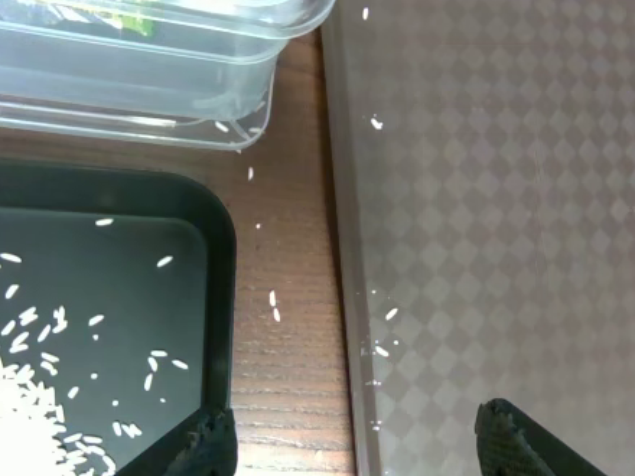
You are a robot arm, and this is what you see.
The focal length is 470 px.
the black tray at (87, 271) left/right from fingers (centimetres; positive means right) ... -10.9
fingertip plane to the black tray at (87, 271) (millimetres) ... 99
